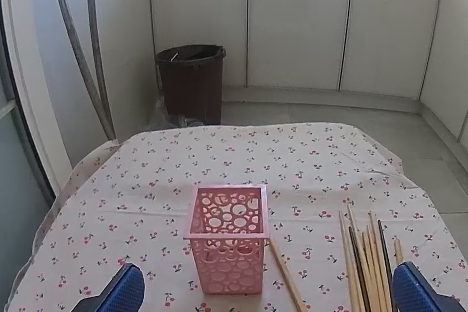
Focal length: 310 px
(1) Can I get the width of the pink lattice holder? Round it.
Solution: about 3 inches
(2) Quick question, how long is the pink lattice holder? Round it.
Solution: about 5 inches
